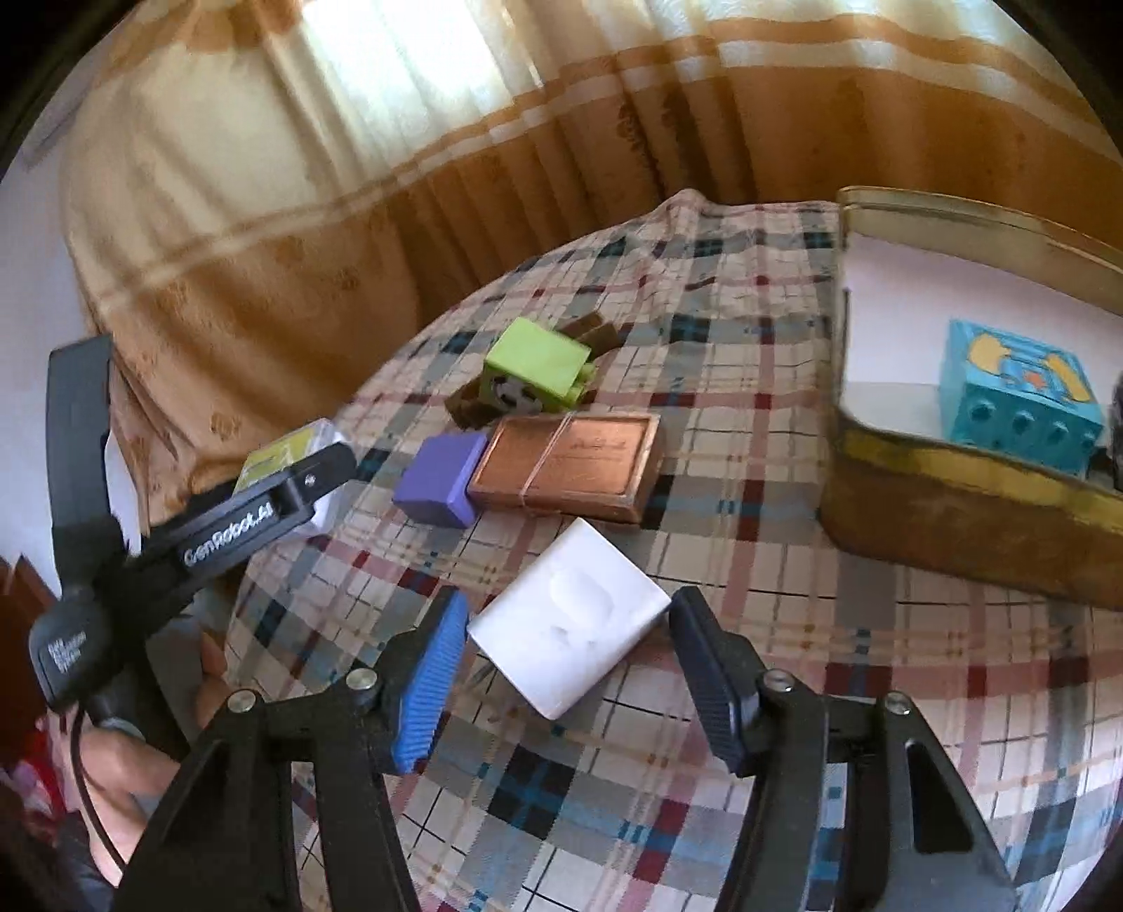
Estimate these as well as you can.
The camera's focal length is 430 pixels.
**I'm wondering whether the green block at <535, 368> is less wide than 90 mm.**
Yep

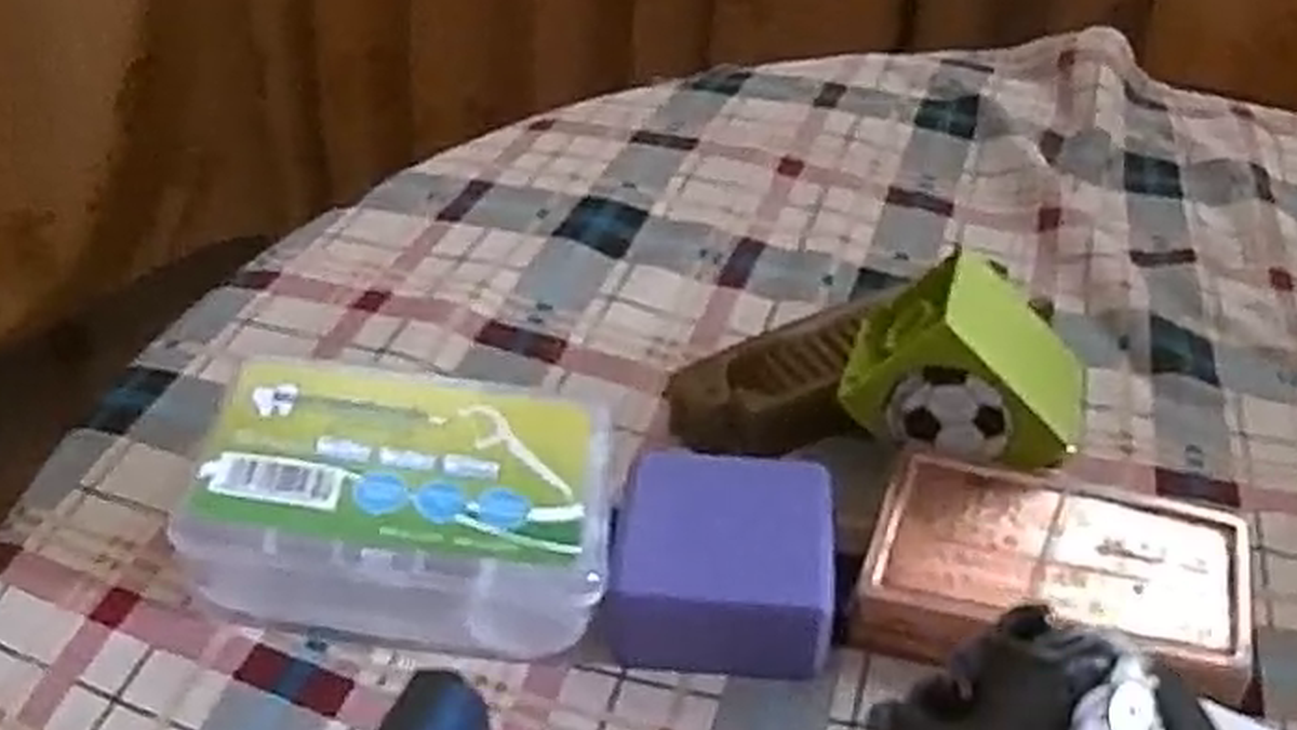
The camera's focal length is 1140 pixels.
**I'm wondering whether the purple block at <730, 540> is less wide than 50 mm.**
Yep

